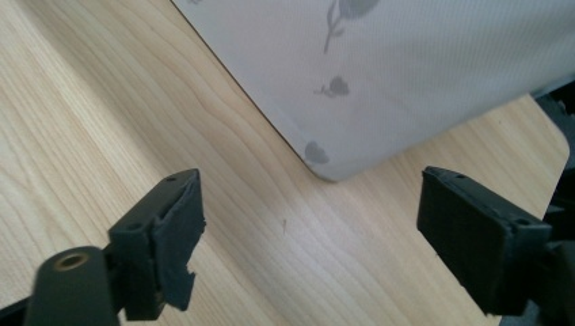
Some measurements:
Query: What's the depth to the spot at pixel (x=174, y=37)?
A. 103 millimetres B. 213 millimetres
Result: B
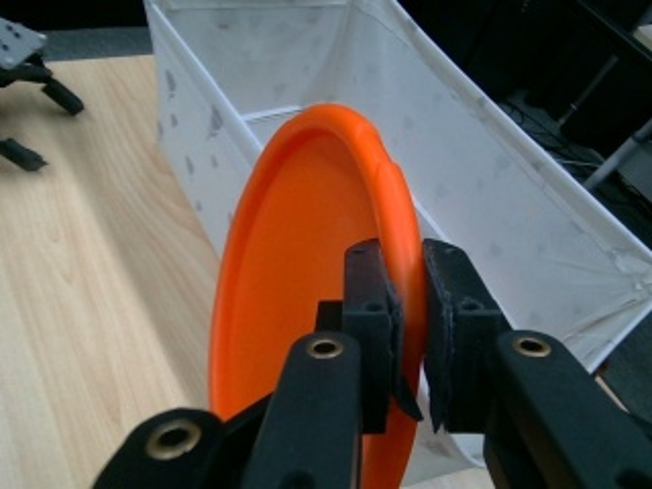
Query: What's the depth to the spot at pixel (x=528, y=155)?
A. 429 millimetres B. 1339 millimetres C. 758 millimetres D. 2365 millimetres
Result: A
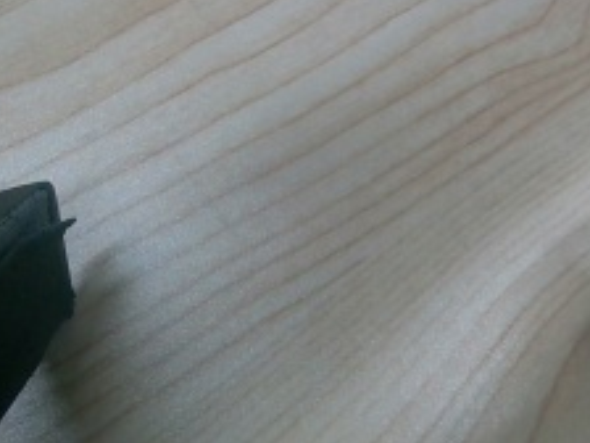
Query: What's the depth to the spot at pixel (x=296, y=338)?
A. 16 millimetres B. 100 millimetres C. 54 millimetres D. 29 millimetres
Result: B
